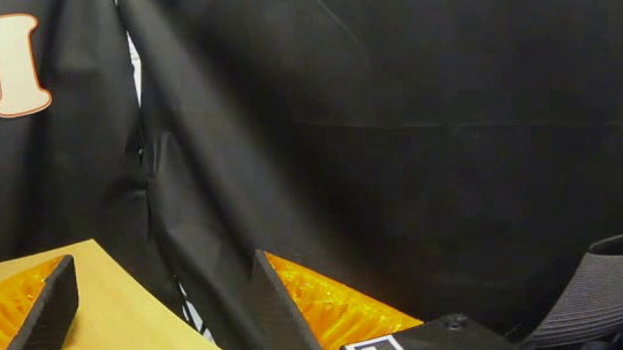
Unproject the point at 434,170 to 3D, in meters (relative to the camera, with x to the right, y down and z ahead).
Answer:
(0.222, 0.001, 0.633)

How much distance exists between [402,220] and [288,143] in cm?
28.9

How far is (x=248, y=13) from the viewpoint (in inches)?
25.17

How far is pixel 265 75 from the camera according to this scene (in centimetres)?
68.8

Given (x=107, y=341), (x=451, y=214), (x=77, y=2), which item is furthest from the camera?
(x=77, y=2)

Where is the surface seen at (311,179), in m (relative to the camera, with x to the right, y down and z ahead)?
(0.001, 0.010, 0.755)

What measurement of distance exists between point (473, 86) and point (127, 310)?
753mm

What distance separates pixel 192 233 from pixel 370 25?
0.719 metres

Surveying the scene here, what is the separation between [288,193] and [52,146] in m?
0.649

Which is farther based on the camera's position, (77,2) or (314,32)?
(77,2)

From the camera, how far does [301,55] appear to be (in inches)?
25.13

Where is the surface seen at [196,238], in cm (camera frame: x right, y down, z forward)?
(-29.4, 20.0, 93.8)

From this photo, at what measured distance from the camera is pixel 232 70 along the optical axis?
2.375ft

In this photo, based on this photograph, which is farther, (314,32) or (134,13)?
(134,13)

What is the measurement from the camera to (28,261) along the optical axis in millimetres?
678

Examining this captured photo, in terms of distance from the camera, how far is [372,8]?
553 mm

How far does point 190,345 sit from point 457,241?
20.23 inches

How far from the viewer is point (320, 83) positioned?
64.9 centimetres

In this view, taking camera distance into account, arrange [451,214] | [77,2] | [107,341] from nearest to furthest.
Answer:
[107,341], [451,214], [77,2]

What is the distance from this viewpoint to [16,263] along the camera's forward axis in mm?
654

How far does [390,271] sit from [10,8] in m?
1.160

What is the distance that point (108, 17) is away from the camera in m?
0.813

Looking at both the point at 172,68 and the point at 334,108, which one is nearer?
the point at 334,108
